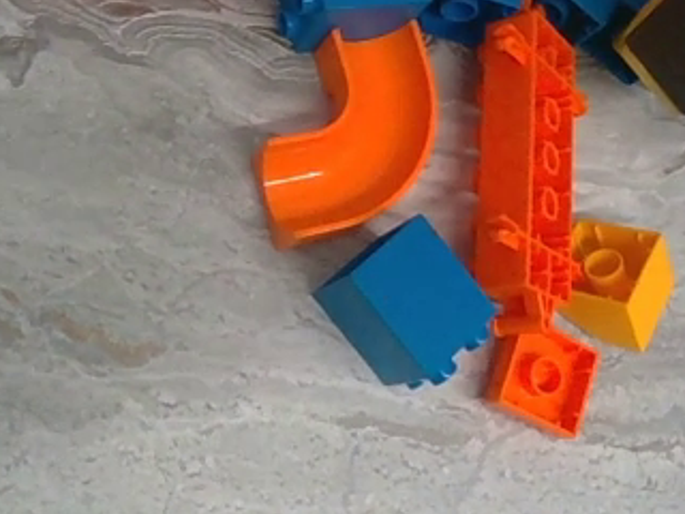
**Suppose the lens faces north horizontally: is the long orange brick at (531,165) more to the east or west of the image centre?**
East.

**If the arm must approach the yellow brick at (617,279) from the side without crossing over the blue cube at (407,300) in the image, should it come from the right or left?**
Right.

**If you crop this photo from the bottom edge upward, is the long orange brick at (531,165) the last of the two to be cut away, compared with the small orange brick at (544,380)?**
Yes.

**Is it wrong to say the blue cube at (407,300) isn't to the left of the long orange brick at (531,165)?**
Yes.

